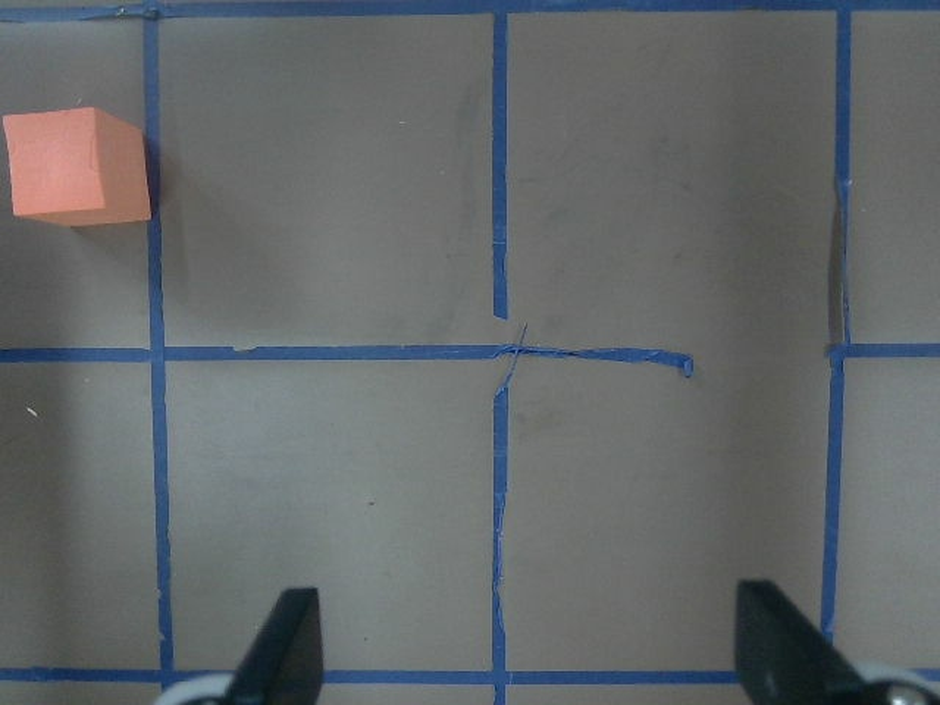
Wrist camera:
What lateral correction lines the TCP up with the small orange matte foam cube seen at 77,160? Answer in centimetres.
left: 25.9
Ignoring left-right and up-down, how far ahead of the fingers along the gripper's pointing direction is the small orange matte foam cube seen at 77,160? Answer in centimetres. Leave out the unit.
27.4
The small orange matte foam cube seen at 77,160: how far above or below the gripper axis, as the wrist camera sees it? Answer in centimetres.
up: 15.0
